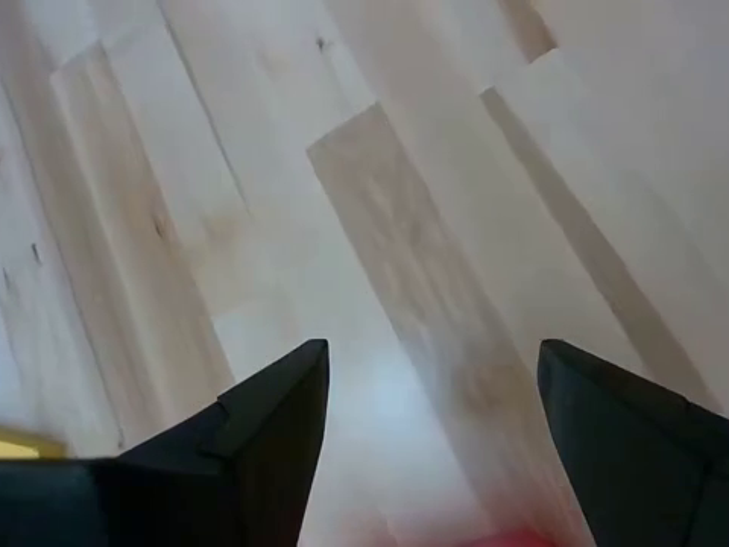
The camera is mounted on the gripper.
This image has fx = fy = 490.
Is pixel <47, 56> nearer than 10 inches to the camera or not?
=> no
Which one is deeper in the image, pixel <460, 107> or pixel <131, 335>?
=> pixel <131, 335>
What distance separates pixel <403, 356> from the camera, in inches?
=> 9.1 inches
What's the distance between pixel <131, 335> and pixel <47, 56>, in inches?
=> 7.8 inches
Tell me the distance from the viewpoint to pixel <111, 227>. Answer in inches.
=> 11.6 inches
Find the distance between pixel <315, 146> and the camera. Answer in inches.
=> 10.3 inches
